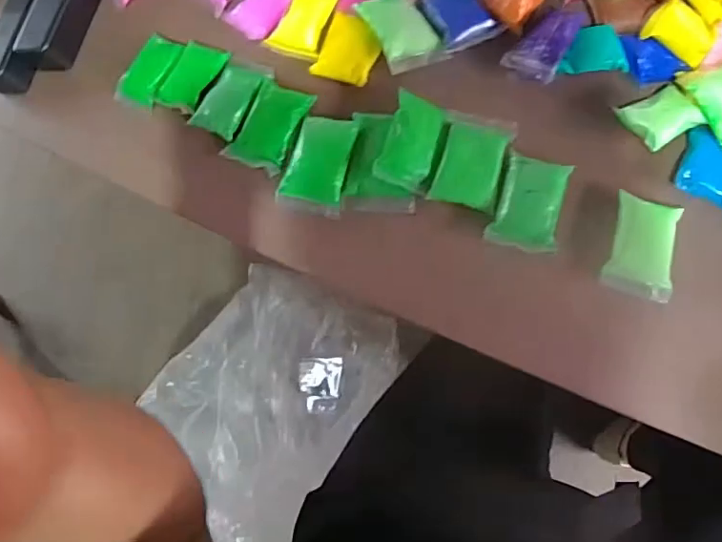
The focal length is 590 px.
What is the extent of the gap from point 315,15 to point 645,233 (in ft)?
1.03

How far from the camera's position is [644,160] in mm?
407

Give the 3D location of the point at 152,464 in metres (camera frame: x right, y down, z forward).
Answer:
(-0.089, 0.080, 0.227)

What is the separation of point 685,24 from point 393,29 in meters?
0.23

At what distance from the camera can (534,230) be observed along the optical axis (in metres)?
0.40

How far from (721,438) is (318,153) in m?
0.38

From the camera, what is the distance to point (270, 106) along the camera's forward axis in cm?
45.5

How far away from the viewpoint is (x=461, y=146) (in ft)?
1.38

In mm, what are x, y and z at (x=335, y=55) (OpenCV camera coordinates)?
(-24, -174, 454)

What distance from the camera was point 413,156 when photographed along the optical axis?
16.72 inches

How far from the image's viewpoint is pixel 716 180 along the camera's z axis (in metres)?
0.39

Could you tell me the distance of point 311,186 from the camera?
443 millimetres

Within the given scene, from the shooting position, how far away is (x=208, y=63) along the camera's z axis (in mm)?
478

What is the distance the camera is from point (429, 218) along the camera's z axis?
43.1 cm

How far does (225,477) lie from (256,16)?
1.796 feet

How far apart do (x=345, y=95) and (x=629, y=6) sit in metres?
0.25

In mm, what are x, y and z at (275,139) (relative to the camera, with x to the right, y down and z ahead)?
(-68, -103, 453)
